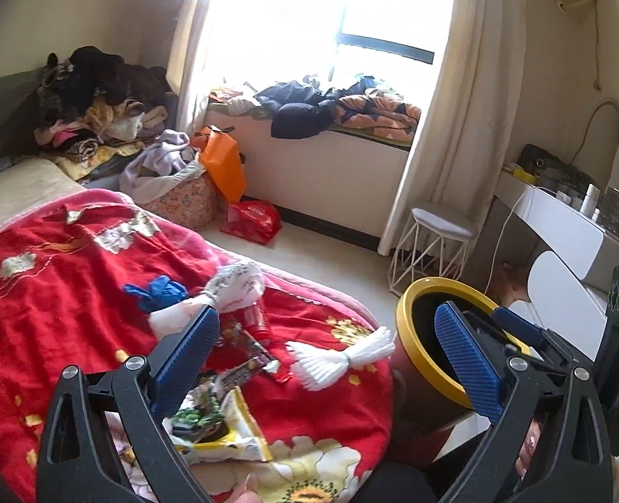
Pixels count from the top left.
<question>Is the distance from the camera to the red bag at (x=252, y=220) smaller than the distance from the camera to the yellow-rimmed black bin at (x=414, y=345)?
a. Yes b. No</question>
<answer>b.</answer>
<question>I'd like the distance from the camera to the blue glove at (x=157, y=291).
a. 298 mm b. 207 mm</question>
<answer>a.</answer>
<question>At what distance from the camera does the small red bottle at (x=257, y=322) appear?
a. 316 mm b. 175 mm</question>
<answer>a.</answer>
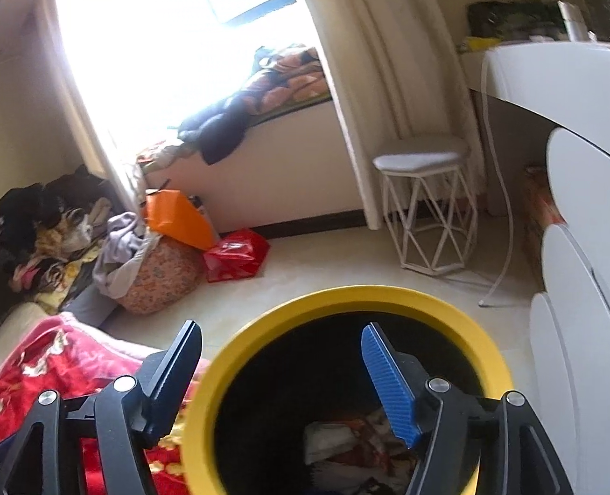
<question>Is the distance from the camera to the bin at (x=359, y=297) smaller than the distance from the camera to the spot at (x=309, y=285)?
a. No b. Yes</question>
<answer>b.</answer>
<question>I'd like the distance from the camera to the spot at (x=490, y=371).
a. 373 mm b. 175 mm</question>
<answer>b.</answer>
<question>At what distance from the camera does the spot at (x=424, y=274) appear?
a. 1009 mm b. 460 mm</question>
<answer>a.</answer>
